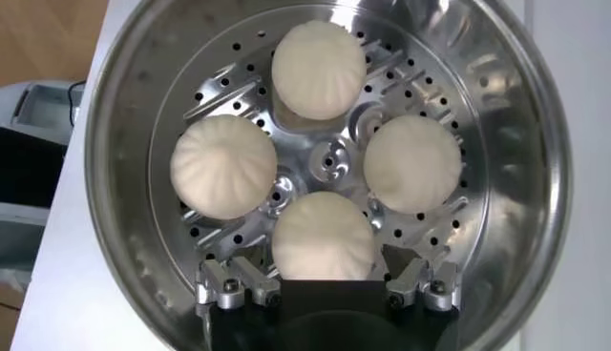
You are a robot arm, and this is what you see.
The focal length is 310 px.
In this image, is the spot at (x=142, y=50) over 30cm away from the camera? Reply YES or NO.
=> NO
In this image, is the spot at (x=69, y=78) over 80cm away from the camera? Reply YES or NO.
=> YES
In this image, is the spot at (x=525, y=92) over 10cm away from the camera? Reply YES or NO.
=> YES
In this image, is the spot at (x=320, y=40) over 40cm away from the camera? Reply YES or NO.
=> NO
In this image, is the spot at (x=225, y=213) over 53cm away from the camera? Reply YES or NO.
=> NO
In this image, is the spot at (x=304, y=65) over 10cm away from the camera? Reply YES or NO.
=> YES
